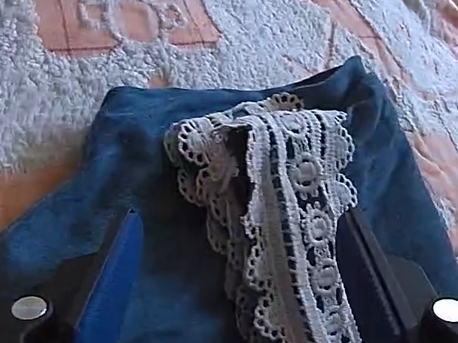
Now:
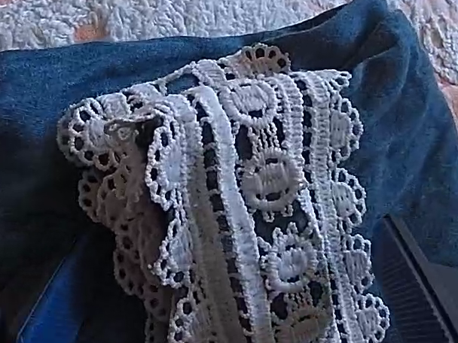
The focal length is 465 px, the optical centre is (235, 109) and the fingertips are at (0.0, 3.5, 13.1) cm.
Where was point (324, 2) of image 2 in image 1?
[310, 67]
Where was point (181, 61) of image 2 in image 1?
[231, 105]
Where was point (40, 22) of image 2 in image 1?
[124, 72]
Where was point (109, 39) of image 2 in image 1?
[175, 86]
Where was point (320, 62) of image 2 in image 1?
[323, 105]
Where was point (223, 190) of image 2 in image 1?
[281, 174]
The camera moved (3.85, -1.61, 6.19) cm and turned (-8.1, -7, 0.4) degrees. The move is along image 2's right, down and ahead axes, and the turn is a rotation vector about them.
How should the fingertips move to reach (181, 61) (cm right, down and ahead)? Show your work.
In image 1: (231, 105)
Lens distortion: small
Without the rotation = (231, 105) rotated by (8.1, 7, -0.4) degrees = (288, 38)
Parallax in x = 288 - 181 = 107 px
Pixels from centre = 288 - 235 = 53 px
Depth = (focal length × move right - pixels from centre × move ahead) / parallax = (465 × 3.85 - 53 × 6.19) / 107 = (1790.25 - 328.07) / 107 = 1462.18 / 107 = 13.7 cm
Right of the camera = (x - centre x) × depth / focal length = (181 - 235) × 13.7 / 465 = -1.6 cm
Down from the camera = (y - centre y) × depth / focal length = (61 - 109) × 13.7 / 465 = -1.4 cm
From the fingertips = (right, down, depth) - fingertips = (-1.6, -1.4, 13.7) - (0.0, 3.5, 13.1) = (-1.6, -4.9, 0.6) cm
Between the fingers? no
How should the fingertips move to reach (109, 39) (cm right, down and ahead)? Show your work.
In image 1: (175, 86)
Lens distortion: small
Without the rotation = (175, 86) rotated by (8.1, 7, -0.4) degrees = (231, 20)
Parallax in x = 231 - 109 = 122 px
Pixels from centre = 231 - 235 = -4 px
Depth = (focal length × move right - pixels from centre × move ahead) / parallax = (465 × 3.85 - (-4) × 6.19) / 122 = (1790.25 - (-24.76)) / 122 = 1815.01 / 122 = 14.9 cm
Right of the camera = (x - centre x) × depth / focal length = (109 - 235) × 14.9 / 465 = -4.0 cm
Down from the camera = (y - centre y) × depth / focal length = (39 - 109) × 14.9 / 465 = -2.2 cm
From the fingertips = (right, down, depth) - fingertips = (-4.0, -2.2, 14.9) - (0.0, 3.5, 13.1) = (-4.0, -5.7, 1.8) cm
Between the fingers? no
